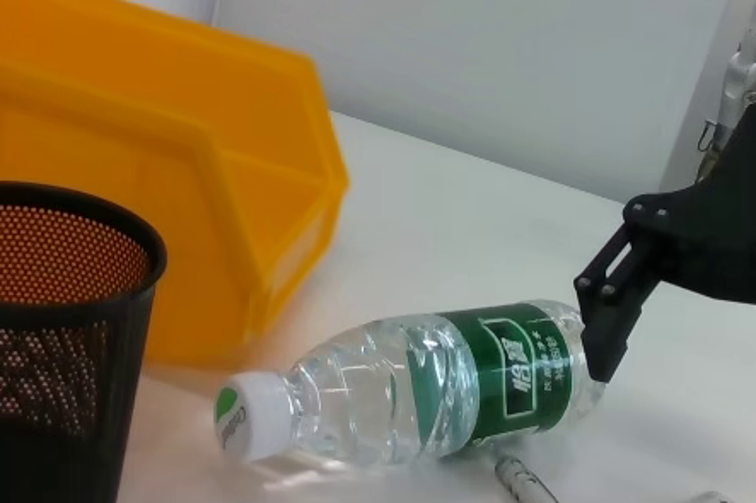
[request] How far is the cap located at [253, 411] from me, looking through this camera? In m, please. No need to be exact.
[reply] Looks like 0.38 m.
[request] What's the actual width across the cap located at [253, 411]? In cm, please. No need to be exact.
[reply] I'd say 3 cm.
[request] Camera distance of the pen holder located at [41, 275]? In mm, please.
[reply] I'd estimate 361 mm.
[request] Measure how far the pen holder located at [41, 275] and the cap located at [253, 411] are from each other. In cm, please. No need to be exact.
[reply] I'd say 9 cm.
